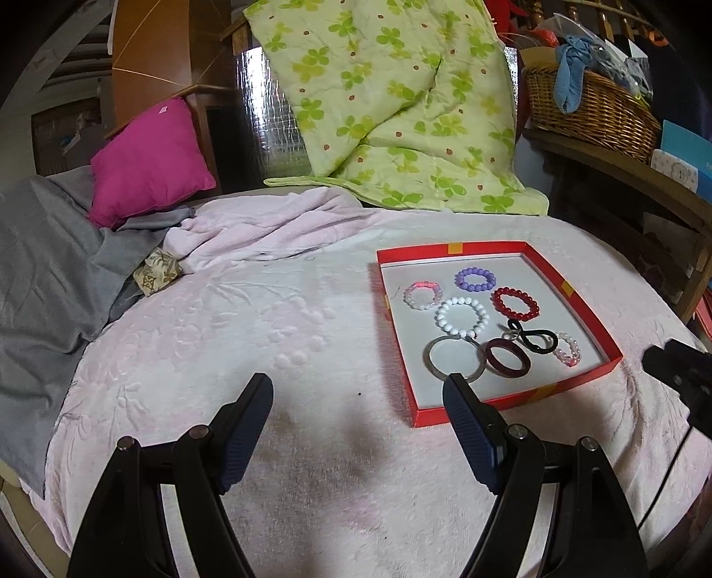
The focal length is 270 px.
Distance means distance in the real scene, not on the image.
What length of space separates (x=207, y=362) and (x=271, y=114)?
35.57 inches

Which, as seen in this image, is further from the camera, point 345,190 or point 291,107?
point 291,107

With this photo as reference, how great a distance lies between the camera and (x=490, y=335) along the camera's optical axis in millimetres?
281

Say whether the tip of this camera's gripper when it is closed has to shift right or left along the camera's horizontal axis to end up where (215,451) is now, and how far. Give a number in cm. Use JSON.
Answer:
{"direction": "left", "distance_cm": 4.3}

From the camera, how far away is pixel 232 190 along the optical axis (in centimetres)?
84.2

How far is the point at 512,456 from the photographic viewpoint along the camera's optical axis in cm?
6.3

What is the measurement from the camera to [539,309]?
30.6 cm

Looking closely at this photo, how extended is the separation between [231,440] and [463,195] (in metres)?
0.778

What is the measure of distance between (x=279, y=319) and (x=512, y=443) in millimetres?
310

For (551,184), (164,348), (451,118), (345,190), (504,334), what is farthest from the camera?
(551,184)

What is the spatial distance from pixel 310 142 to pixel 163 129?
1.519ft

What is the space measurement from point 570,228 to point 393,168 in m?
0.539

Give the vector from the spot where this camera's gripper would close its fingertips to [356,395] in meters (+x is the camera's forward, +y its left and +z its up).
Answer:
(0.121, -0.001, -0.051)

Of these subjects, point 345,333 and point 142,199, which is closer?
point 345,333

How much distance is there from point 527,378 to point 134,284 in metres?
0.683

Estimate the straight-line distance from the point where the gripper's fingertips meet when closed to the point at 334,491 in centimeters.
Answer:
12.1

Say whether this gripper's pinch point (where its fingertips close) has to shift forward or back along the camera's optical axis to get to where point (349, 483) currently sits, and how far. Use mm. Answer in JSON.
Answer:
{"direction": "forward", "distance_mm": 52}

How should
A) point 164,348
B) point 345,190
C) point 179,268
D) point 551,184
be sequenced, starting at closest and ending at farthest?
point 164,348, point 179,268, point 345,190, point 551,184

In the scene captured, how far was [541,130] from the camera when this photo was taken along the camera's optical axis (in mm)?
633

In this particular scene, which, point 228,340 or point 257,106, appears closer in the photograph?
point 228,340

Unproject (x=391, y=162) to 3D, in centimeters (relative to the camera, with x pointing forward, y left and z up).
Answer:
(73.6, -10.7, 42.7)

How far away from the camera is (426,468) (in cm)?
18.6

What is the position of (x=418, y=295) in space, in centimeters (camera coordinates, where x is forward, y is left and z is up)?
(34.8, -8.1, 1.2)

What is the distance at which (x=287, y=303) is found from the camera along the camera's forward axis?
361mm

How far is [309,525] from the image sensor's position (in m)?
0.154

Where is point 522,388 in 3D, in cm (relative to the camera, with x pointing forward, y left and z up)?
(22.5, -16.4, -8.2)

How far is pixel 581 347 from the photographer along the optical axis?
247 millimetres
